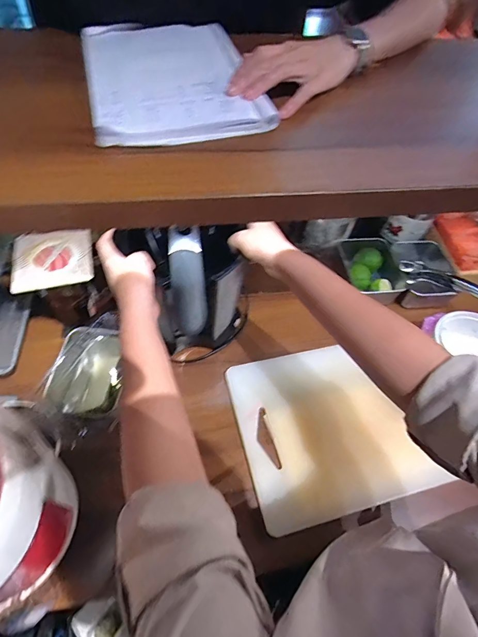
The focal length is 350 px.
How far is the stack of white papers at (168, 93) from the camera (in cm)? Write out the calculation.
Edge pixels: (91, 118), (277, 110)
Physical size ≈ 22.4 cm
Apparent size = √((277 − 91)² + (118 − 110)²) = 186 px
Distance from the camera = focal length × physical size / apparent size = 350 × 22.4 / 186 = 42.2 cm
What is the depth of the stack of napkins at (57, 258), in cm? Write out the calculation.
Edge pixels: (11, 263), (93, 263)
Physical size ≈ 11.5 cm
Apparent size = 93 − 11 = 82 px
Distance from the camera = focal length × physical size / apparent size = 350 × 11.5 / 82 = 49.1 cm
